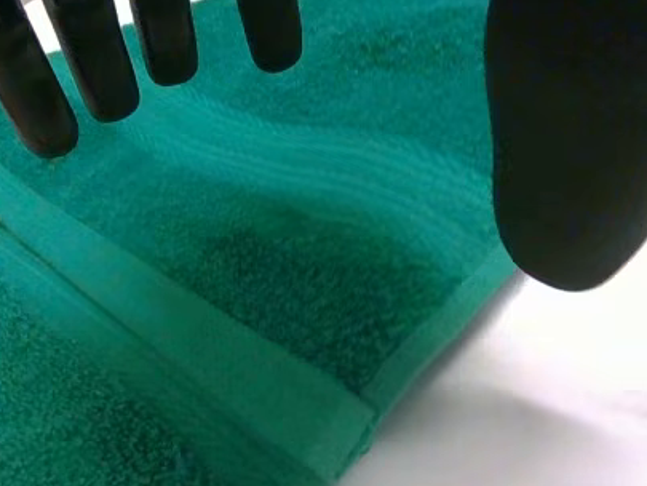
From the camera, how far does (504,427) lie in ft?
0.574

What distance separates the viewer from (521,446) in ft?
0.561

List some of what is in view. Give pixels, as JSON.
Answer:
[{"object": "towel", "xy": [227, 277]}]

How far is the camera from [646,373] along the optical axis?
182 millimetres

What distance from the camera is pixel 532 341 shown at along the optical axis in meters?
0.194

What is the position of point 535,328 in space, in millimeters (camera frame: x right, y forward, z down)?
(63, 197, 25)

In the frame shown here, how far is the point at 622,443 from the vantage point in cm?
16.9

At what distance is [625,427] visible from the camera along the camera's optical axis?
0.172 m

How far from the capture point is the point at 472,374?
187mm

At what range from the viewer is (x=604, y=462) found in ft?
0.545
